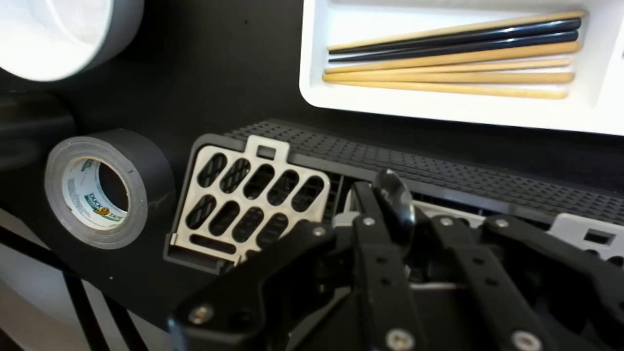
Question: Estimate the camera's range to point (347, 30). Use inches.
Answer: Point (347, 30) sits about 12.2 inches away.

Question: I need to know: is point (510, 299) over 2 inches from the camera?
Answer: Yep

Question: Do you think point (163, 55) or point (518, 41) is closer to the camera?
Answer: It looks like point (518, 41) is nearer.

